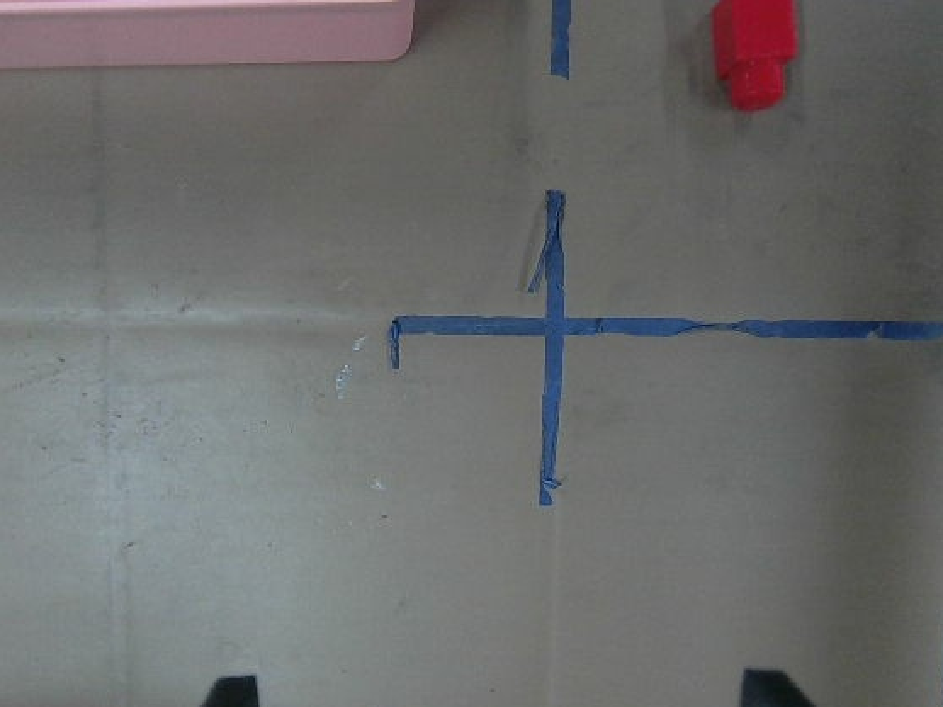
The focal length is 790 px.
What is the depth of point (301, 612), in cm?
46.0
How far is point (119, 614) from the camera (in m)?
0.46
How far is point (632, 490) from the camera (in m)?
0.45
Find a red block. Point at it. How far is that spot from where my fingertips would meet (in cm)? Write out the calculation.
Where the fingertips would meet: at (495, 693), depth ≈ 16.0 cm
Red block: at (751, 28), depth ≈ 38.9 cm
Ahead = object depth - fingertip depth = 38.9 - 16.0 = 22.9 cm
Right of the fingertips ≈ 14.4 cm
Down from the fingertips ≈ -24.7 cm
Straight-line distance = sqrt(ahead^2 + right^2 + down^2) = sqrt(22.9^2 + 14.4^2 + (-24.7)^2) = 36.6 cm
